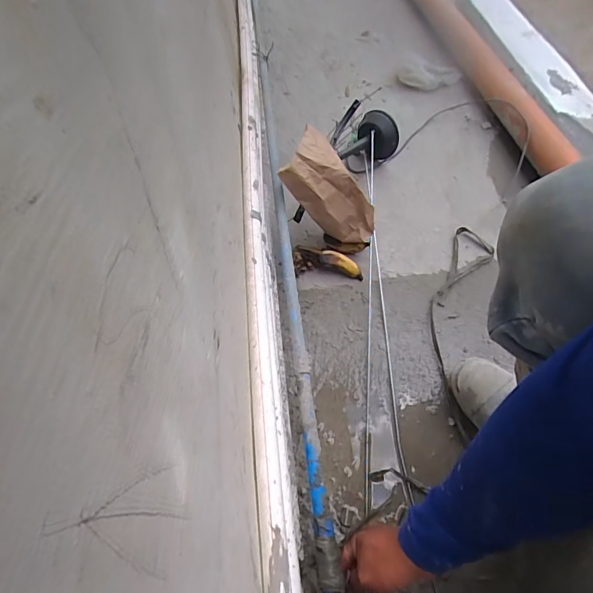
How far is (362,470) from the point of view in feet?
2.168

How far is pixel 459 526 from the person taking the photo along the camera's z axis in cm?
40.6

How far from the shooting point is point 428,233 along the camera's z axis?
92.5 cm

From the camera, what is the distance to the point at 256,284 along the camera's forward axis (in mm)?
538

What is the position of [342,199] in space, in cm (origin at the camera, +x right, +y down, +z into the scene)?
(8.9, -18.9, 78.4)

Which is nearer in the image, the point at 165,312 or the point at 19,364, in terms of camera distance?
the point at 19,364

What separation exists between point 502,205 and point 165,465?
1015 millimetres

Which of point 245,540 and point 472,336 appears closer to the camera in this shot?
point 245,540

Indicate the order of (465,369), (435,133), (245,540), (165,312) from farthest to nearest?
(435,133) → (465,369) → (245,540) → (165,312)

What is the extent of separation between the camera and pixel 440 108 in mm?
1170

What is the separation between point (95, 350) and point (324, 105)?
118.8cm

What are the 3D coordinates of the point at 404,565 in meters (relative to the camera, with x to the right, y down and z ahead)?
(0.121, 0.300, 0.448)

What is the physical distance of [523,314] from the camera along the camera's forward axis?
412 millimetres

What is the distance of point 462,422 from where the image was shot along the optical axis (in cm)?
69.0

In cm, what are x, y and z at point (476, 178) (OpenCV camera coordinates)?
(46.0, -30.2, 102.4)

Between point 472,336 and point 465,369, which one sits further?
point 472,336

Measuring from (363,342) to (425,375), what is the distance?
128mm

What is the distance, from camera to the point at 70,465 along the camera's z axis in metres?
0.093

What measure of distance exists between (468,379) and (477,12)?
1014 millimetres

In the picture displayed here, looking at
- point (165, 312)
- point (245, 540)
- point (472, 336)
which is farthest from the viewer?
point (472, 336)

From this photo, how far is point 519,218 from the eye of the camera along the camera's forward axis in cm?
38.7

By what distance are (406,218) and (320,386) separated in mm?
458

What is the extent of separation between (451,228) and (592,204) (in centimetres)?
61.6
